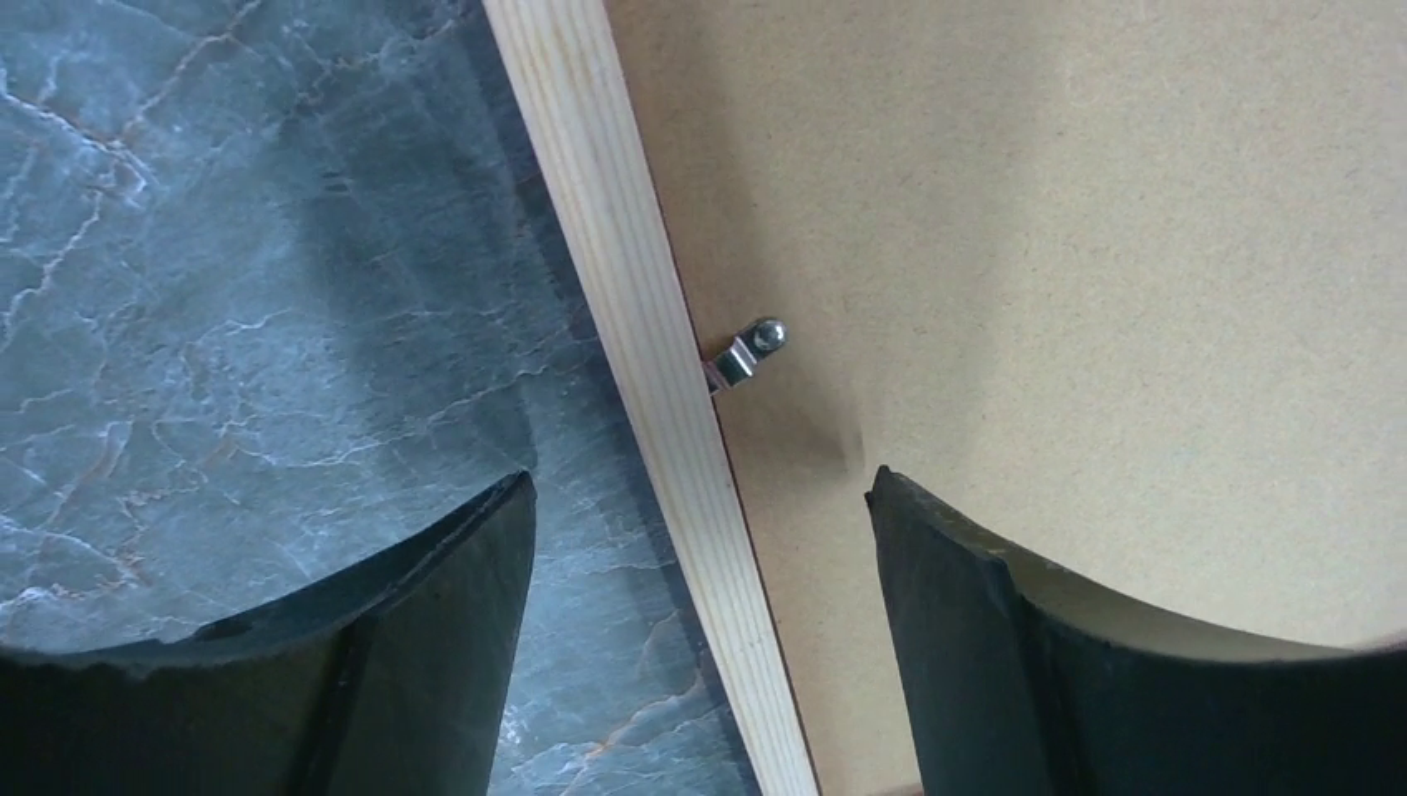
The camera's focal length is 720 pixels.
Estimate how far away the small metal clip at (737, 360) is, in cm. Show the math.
Physical size ~ 2.0 cm
Endpoints: (708, 386), (782, 322)
Apparent size = sqrt((782 - 708)**2 + (386 - 322)**2) = 98 px
Distance = focal length * physical size / apparent size = 720 * 2.0 / 98 = 14.7 cm
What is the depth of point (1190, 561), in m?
0.207
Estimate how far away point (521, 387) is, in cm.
14.5
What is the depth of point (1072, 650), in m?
0.068
